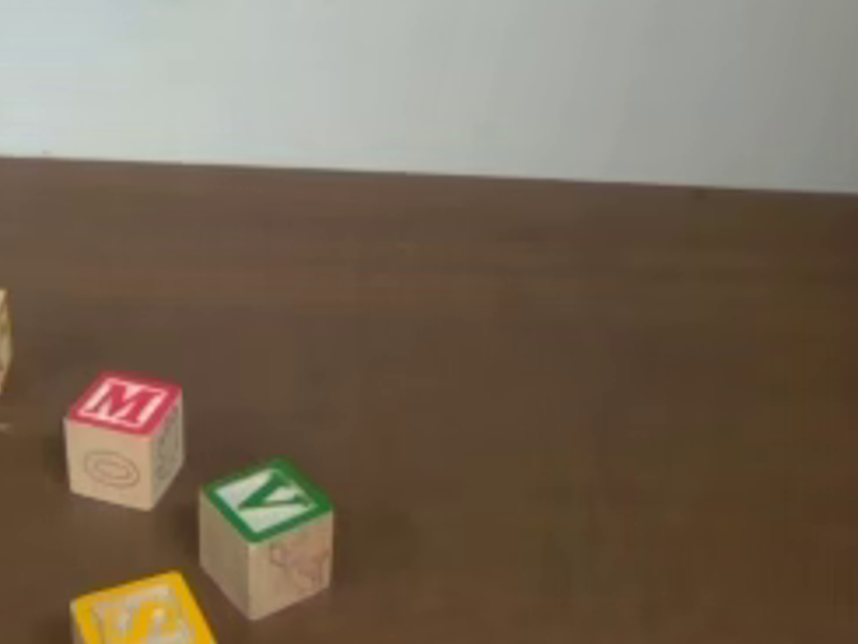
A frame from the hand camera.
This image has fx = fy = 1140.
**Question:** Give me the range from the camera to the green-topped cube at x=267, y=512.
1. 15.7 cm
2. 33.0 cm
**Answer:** 2

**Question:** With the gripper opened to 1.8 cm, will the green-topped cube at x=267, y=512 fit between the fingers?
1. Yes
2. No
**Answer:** 2

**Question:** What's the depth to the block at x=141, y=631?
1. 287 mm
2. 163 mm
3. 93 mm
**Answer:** 1

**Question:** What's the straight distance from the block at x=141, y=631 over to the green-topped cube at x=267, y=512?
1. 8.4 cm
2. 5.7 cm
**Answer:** 2

